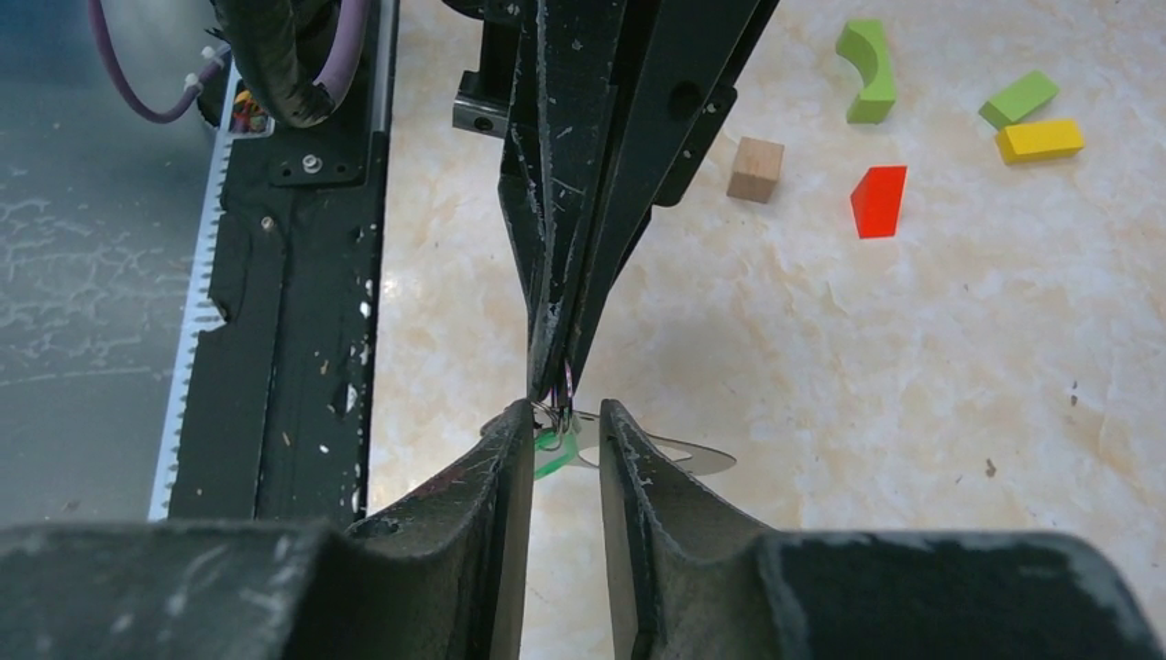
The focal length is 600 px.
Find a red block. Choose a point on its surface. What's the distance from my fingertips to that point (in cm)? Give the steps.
Where the fingertips would meet: at (567, 416), depth ≈ 14.9 cm
Red block: at (877, 202), depth ≈ 40.0 cm
Ahead = object depth − fingertip depth = 40.0 − 14.9 = 25.1 cm
Right of the fingertips ≈ 20.3 cm
Down from the fingertips ≈ -10.9 cm
Total distance = √(ahead² + right² + down²) = √(25.1² + 20.3² + (-10.9)²) = 34.1 cm
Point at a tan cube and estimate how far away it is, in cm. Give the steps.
Location: (755, 168)
Opposite edges: (749, 200), (763, 141)
Size in pixels = √((763 − 749)² + (200 − 141)²) = 61 px
Physical size ≈ 4.0 cm
Depth = focal length × physical size ÷ size in pixels = 600 × 4.0 ÷ 61 = 39.3 cm
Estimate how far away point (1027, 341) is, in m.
0.384
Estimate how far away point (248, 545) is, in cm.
3.3
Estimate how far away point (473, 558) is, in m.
0.068
